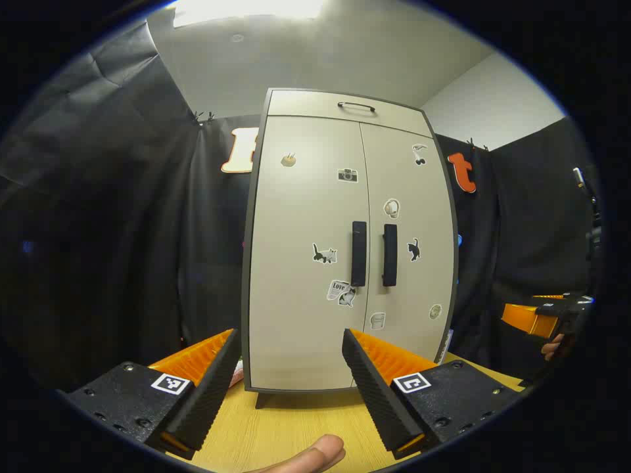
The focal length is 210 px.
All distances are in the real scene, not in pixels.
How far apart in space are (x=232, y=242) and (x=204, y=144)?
22.73 inches

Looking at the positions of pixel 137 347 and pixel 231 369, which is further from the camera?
pixel 137 347

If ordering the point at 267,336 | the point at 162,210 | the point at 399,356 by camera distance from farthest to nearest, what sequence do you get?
the point at 162,210 → the point at 267,336 → the point at 399,356

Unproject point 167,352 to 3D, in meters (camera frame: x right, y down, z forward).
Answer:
(-0.582, 0.544, 0.572)

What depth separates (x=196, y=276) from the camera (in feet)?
2.510

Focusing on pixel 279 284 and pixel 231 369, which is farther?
pixel 279 284

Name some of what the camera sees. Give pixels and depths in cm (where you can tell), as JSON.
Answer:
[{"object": "tabletop", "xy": [291, 430]}, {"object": "cabinet", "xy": [347, 243], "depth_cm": 42.8}]

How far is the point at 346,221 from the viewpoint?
1.424ft

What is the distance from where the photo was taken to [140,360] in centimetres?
41.0

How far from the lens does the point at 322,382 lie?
1.284 ft

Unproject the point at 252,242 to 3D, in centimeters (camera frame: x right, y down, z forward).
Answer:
(-12.4, 1.3, 40.2)

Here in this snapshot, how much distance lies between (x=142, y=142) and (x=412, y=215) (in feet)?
2.771

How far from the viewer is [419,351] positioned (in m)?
0.414

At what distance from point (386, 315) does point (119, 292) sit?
734 mm

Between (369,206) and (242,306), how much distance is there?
358 mm

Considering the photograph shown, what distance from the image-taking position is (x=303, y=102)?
0.473 meters

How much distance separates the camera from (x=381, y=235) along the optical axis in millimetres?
441

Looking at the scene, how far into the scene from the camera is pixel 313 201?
431 mm
